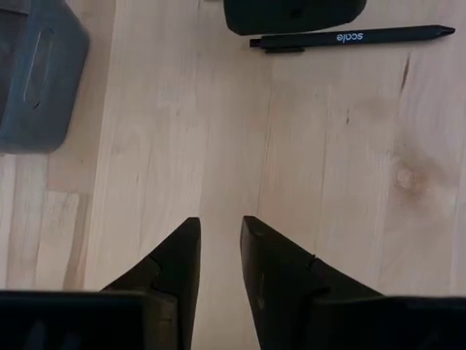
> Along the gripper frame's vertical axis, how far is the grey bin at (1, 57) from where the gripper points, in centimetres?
Move 6.2 centimetres up.
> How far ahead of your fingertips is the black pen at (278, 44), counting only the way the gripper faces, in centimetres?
Something like 16.7 centimetres.
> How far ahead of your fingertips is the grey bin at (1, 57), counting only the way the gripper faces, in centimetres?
Something like 21.4 centimetres.
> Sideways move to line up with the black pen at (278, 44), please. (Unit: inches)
From here, 2.2 inches right.
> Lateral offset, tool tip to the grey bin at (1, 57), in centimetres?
It's 18.8 centimetres left.
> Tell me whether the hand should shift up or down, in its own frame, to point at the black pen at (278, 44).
Go up.
